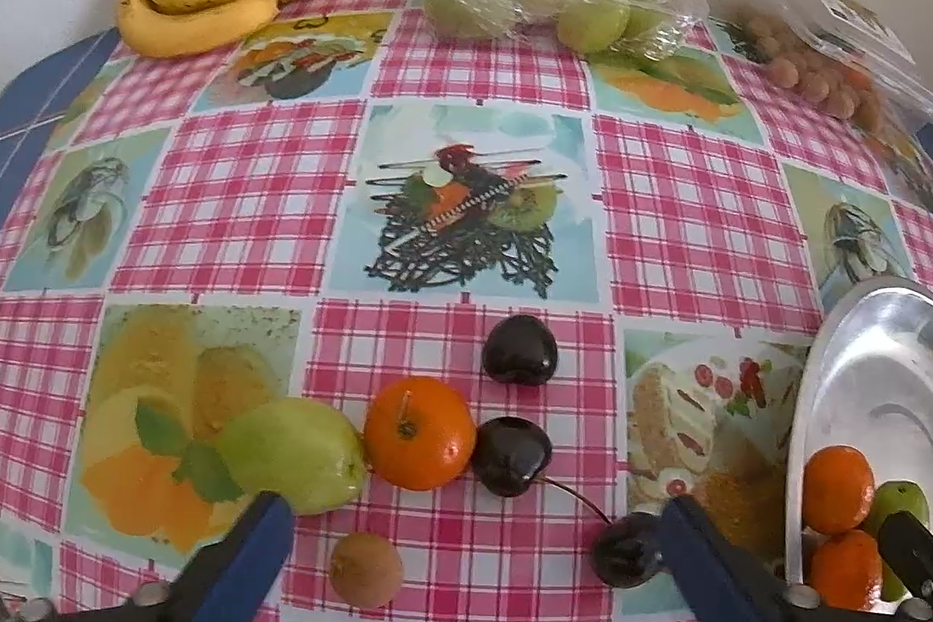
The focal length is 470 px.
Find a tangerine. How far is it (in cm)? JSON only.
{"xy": [418, 435], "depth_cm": 13.8}
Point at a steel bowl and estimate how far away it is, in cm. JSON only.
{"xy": [871, 394], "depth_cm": 17.5}
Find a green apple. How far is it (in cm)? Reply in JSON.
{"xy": [296, 449], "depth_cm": 13.0}
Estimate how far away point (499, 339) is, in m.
0.161
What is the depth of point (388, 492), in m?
0.160
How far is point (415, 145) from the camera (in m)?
0.212
